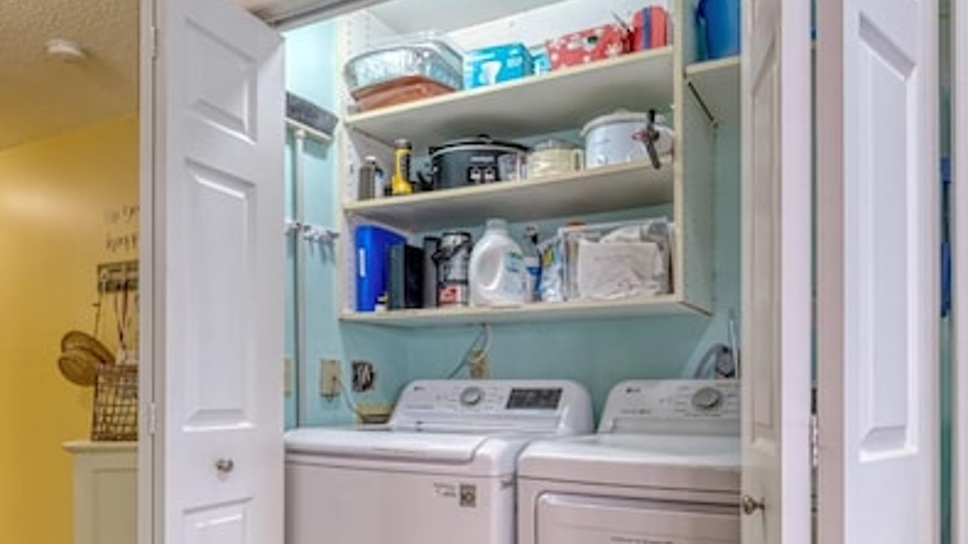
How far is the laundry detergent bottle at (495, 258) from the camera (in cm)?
219.9
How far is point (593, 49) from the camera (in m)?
1.987
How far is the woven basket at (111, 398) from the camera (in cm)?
229.3
